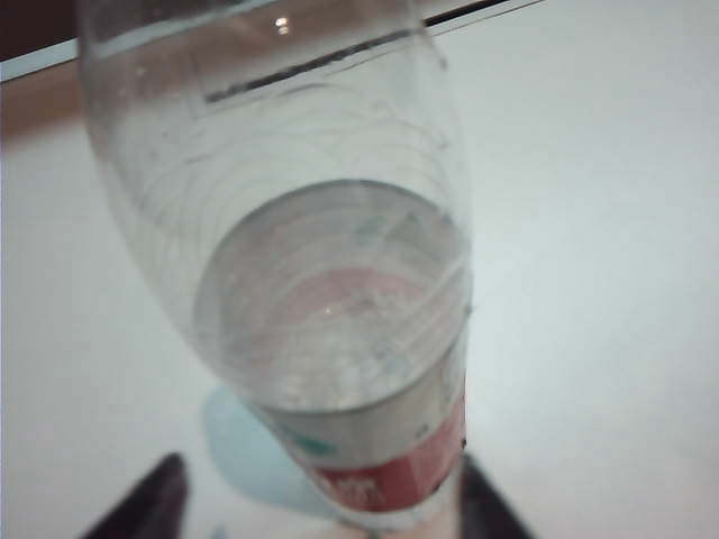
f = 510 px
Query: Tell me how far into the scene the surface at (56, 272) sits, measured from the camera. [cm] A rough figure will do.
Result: 31 centimetres
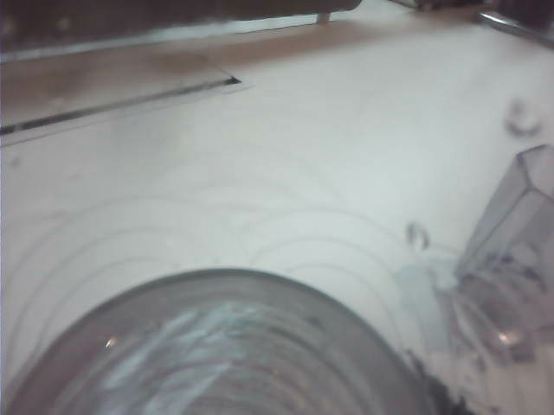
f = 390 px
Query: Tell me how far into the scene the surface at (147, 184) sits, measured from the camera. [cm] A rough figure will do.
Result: 30 centimetres
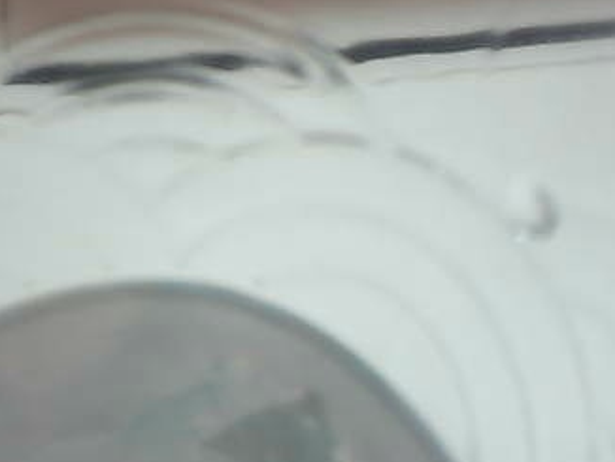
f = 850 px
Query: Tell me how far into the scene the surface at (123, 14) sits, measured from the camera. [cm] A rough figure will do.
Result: 39 centimetres
